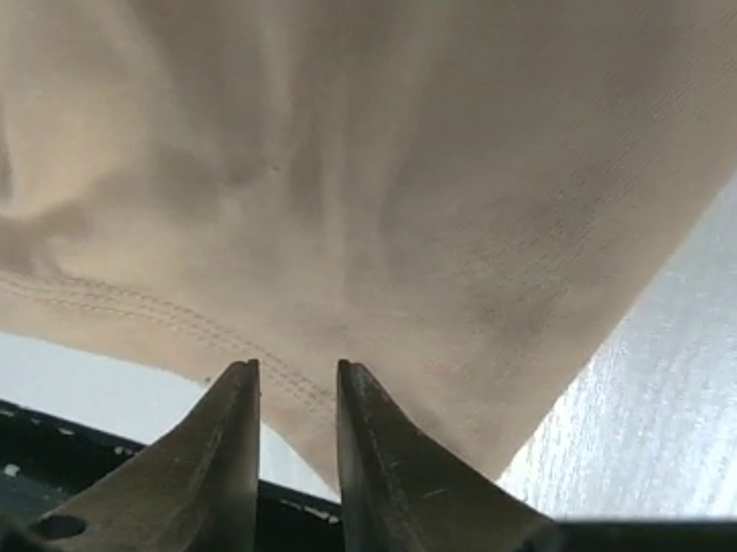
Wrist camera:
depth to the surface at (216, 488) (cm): 8.5
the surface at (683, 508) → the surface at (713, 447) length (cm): 2.1
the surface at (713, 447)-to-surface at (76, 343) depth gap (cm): 4.4
